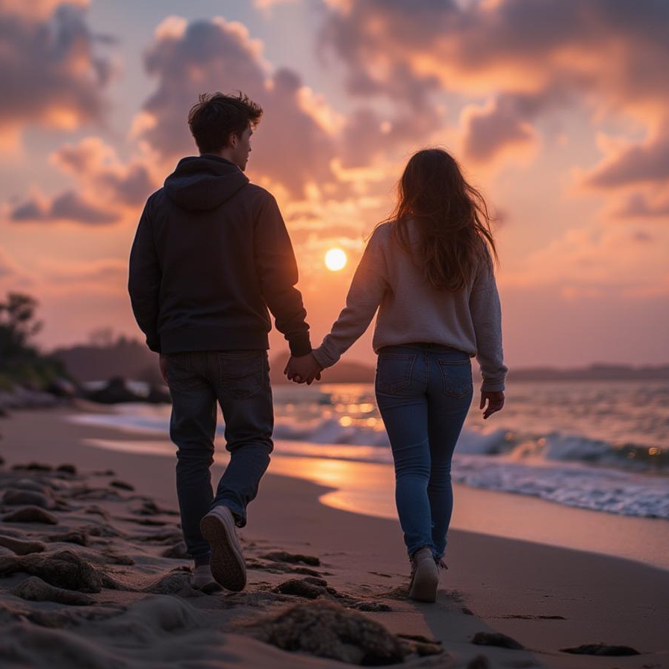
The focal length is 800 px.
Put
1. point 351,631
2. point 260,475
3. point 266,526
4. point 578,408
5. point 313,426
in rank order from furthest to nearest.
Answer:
point 578,408 > point 313,426 > point 266,526 > point 260,475 > point 351,631

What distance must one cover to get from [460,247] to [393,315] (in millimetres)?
440

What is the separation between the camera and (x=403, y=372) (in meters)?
3.64

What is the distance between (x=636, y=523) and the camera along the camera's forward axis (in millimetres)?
5976

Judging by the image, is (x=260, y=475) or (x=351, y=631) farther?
(x=260, y=475)

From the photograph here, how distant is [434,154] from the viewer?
12.6 feet

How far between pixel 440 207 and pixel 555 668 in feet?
6.74

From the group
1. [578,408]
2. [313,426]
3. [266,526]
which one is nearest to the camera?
[266,526]

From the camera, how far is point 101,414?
31454 millimetres

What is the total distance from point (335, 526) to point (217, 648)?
3815mm

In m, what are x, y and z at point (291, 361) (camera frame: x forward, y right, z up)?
(3.78, -0.20, -0.13)

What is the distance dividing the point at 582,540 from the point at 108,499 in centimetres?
391

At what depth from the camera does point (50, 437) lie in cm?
1596

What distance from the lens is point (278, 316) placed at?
3.55m

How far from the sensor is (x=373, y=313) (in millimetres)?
3789

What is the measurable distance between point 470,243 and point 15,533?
119 inches

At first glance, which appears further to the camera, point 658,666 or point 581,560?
point 581,560

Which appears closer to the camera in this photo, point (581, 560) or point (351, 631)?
point (351, 631)

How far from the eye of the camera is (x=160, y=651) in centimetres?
222

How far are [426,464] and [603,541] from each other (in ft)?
7.22

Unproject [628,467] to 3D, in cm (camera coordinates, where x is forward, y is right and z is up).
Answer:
(1039, 381, -172)

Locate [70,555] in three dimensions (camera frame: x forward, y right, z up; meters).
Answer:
(3.11, -1.04, -0.87)

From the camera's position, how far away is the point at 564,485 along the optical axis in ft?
26.5
